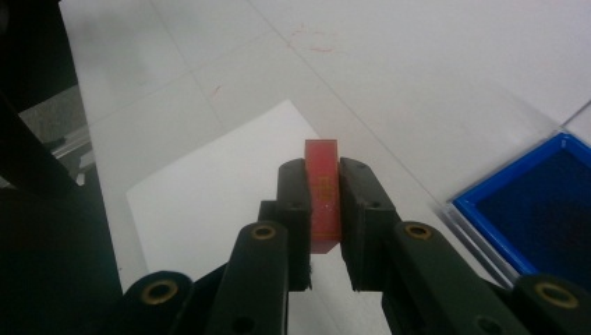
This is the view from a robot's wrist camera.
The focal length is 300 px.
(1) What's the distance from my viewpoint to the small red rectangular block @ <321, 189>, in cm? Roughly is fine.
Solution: ~10cm
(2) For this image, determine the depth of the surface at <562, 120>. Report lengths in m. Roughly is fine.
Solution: ~0.20m
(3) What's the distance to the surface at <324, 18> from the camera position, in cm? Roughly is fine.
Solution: ~30cm
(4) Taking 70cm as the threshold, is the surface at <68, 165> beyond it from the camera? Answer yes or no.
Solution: yes
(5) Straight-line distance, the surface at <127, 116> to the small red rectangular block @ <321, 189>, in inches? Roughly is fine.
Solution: ~10in
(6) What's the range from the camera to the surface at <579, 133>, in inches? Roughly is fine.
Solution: ~8in
